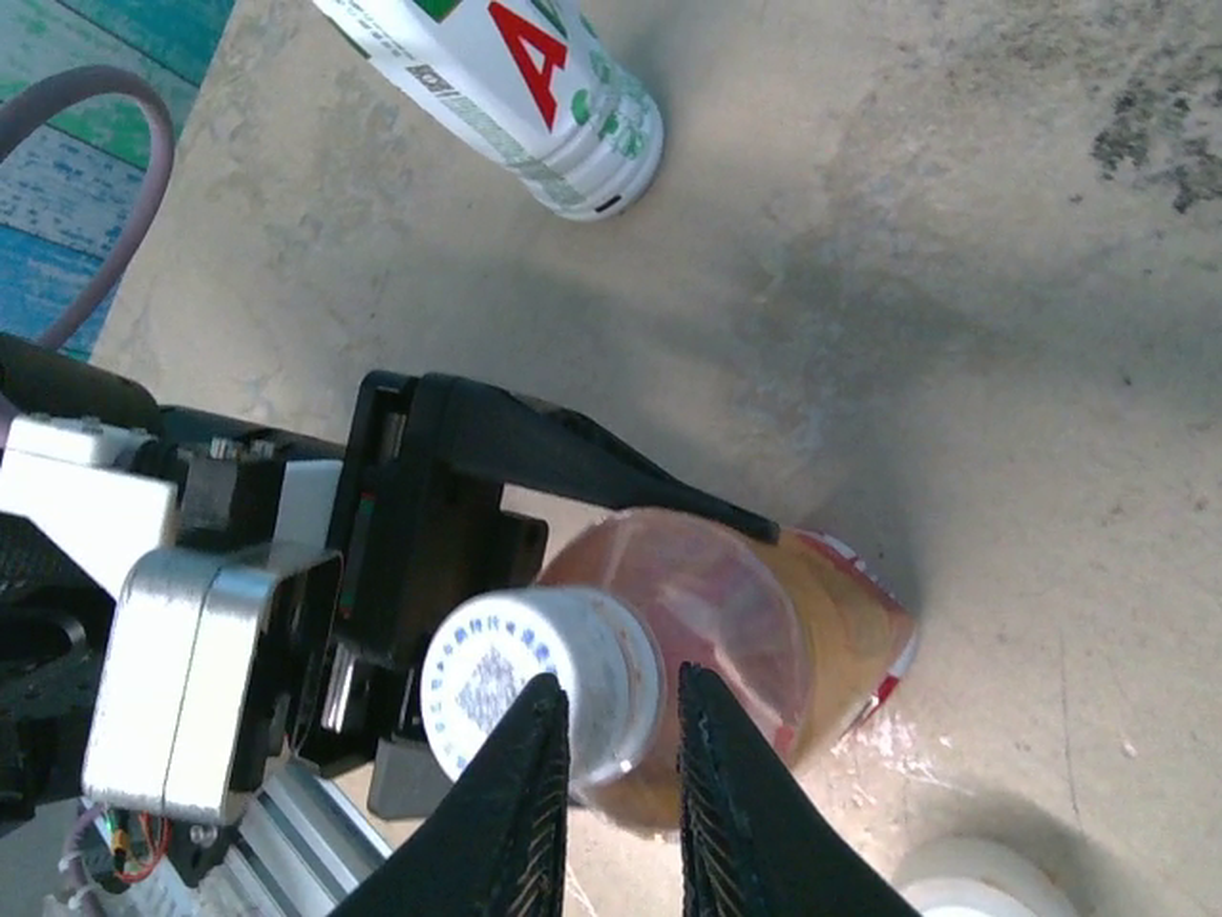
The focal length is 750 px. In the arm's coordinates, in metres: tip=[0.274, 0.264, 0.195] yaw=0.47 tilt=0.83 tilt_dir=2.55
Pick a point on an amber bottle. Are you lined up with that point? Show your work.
Amber bottle: pixel (764, 650)
Where the gripper would land if lowered straight down: (681, 696)
Offset right in the picture ≈ 0.003 m
Offset up in the picture ≈ 0.005 m
Picture right, in the arm's axes = (cos(yaw), sin(yaw)) = (cos(0.47), sin(0.47)) = (0.892, 0.453)
Picture up, in the arm's axes = (-sin(yaw), cos(yaw)) = (-0.453, 0.892)
Move = offset right × picture right + offset up × picture up = 0.003 × (0.892, 0.453) + 0.005 × (-0.453, 0.892) = (0.000, 0.006) m
New position = tip + move = (0.274, 0.264) + (0.000, 0.006) = (0.274, 0.270) m
Distance to move = √(0.000² + 0.006²) = 0.006 m
Lined up (within 0.02 m)? 0.006 < 0.02, so yes
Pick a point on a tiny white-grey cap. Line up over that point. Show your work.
Tiny white-grey cap: pixel (501, 679)
Where the gripper would land if lowered straight down: (681, 696)
Offset right in the picture ≈ -0.021 m
Offset up in the picture ≈ 0.003 m
Picture right, in the arm's axes = (cos(yaw), sin(yaw)) = (cos(0.47), sin(0.47)) = (0.892, 0.453)
Picture up, in the arm's axes = (-sin(yaw), cos(yaw)) = (-0.453, 0.892)
Move = offset right × picture right + offset up × picture up = -0.021 × (0.892, 0.453) + 0.003 × (-0.453, 0.892) = (-0.020, -0.007) m
New position = tip + move = (0.274, 0.264) + (-0.020, -0.007) = (0.254, 0.257) m
Distance to move = √((-0.020)² + (-0.007)²) = 0.021 m
Lined up already (within 0.02 m)? 0.021 ≥ 0.02, so no
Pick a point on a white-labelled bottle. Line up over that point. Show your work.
White-labelled bottle: pixel (506, 86)
Where the gripper would land if lowered straight down: (681, 696)
Offset right in the picture ≈ -0.094 m
Offset up in the picture ≈ 0.192 m
Picture right, in the arm's axes = (cos(yaw), sin(yaw)) = (cos(0.47), sin(0.47)) = (0.892, 0.453)
Picture up, in the arm's axes = (-sin(yaw), cos(yaw)) = (-0.453, 0.892)
Move = offset right × picture right + offset up × picture up = -0.094 × (0.892, 0.453) + 0.192 × (-0.453, 0.892) = (-0.171, 0.129) m
New position = tip + move = (0.274, 0.264) + (-0.171, 0.129) = (0.103, 0.393) m
Distance to move = √((-0.171)² + 0.129²) = 0.214 m
Lined up already (within 0.02 m)? 0.214 ≥ 0.02, so no
